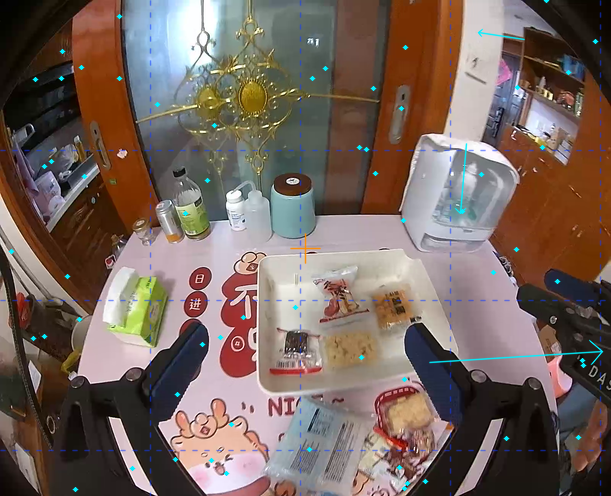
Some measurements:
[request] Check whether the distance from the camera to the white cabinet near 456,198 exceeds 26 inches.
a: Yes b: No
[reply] b
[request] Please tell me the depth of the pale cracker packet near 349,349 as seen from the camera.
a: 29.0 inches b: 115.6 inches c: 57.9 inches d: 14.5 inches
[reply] d
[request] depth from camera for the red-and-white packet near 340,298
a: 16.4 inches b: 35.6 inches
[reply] a
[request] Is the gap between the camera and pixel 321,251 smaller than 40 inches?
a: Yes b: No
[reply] a
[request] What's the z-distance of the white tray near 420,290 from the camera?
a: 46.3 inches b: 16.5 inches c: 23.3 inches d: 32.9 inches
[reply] b
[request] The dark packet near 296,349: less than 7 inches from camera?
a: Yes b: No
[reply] b
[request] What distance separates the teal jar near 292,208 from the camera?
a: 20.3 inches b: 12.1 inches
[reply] a
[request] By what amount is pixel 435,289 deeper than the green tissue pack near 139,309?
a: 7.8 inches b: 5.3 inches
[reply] b
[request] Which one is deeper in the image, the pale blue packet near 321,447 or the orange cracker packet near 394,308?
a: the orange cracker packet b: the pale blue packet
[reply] a
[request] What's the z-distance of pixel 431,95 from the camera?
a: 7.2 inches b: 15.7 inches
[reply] b
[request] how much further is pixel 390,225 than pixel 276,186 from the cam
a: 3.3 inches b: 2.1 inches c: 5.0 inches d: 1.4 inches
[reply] c
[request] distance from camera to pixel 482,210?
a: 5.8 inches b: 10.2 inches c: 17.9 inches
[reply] c
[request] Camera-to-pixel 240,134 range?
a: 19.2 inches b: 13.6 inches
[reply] a
